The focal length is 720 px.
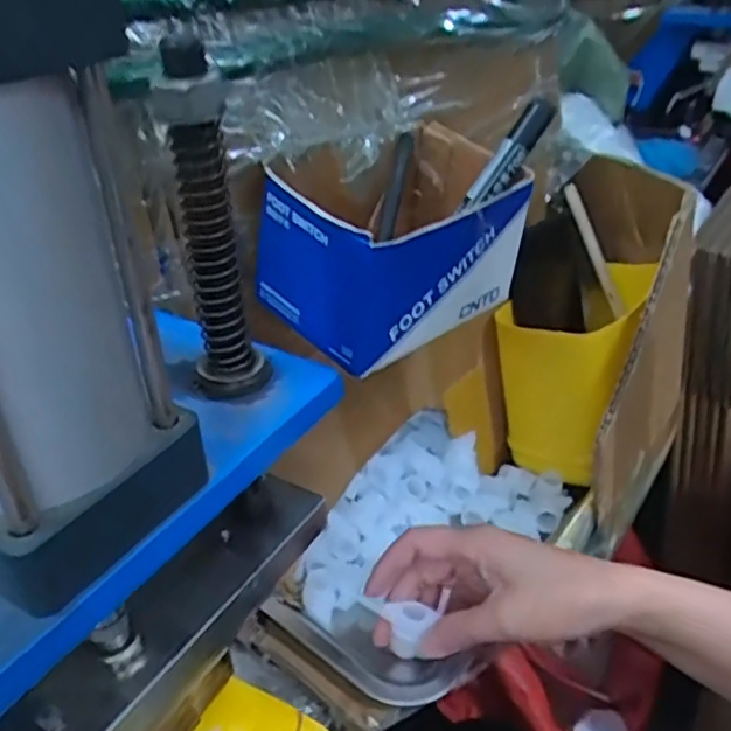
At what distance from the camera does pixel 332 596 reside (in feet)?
1.548

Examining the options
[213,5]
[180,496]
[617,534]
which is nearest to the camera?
[180,496]

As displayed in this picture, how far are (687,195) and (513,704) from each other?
60.6 cm

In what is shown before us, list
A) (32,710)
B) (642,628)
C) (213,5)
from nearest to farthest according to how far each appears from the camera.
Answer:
1. (32,710)
2. (213,5)
3. (642,628)

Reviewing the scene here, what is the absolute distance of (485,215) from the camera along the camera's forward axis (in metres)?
0.336

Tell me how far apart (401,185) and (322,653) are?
0.919 feet

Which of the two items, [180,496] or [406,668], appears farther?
[406,668]

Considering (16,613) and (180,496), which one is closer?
(16,613)

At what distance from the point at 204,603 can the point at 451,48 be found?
13.11 inches

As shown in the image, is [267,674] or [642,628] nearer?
[642,628]

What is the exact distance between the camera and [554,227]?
0.586 meters

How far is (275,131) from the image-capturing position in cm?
34.5

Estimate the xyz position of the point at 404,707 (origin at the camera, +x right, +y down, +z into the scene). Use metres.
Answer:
(0.022, 0.195, 0.413)

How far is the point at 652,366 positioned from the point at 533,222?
16.2 centimetres

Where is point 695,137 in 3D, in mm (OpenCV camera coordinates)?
(560, -387, 1227)

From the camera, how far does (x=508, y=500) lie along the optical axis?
0.539 meters

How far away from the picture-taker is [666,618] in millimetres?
387

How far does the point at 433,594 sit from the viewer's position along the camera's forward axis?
17.52 inches

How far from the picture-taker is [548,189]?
59.5cm

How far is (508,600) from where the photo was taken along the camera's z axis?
39.5cm

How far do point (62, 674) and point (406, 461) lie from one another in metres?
0.306

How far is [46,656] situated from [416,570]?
10.33 inches

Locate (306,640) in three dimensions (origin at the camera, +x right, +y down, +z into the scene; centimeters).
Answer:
(-3.6, 17.0, 44.6)
